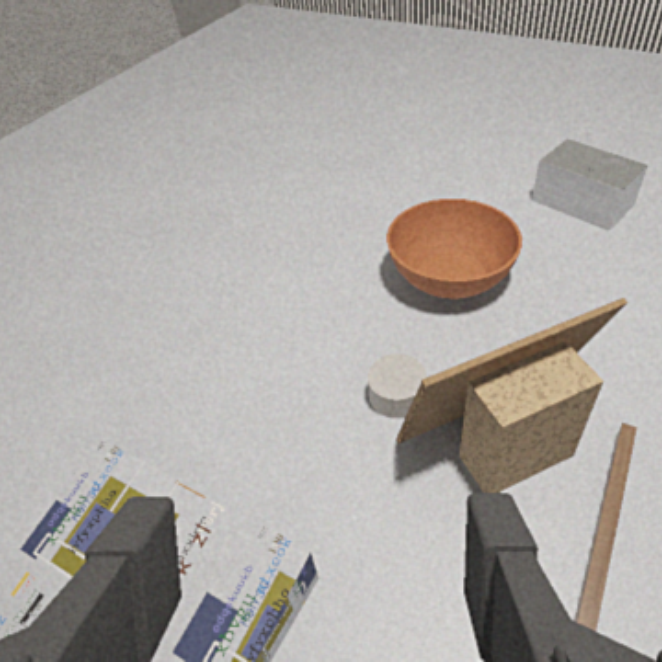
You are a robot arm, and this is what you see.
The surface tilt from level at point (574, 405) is 89°.
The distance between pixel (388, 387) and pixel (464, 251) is 0.177 m.
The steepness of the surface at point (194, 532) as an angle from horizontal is 14°.
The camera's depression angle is 46°.
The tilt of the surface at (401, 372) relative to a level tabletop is 0°.
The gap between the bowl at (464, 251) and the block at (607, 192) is 0.087 m.
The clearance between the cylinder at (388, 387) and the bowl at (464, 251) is 0.064 m.
